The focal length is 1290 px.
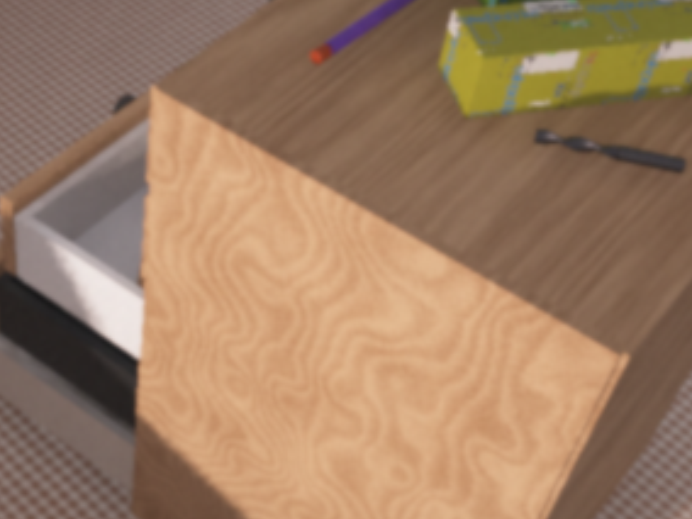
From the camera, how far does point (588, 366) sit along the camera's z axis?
0.638 metres

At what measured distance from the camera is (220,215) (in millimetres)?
737

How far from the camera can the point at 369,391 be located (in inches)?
29.34

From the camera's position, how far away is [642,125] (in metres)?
0.749

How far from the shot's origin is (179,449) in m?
0.907

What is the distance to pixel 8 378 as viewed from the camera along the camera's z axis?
1032 millimetres

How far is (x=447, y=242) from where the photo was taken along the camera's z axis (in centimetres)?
66.0
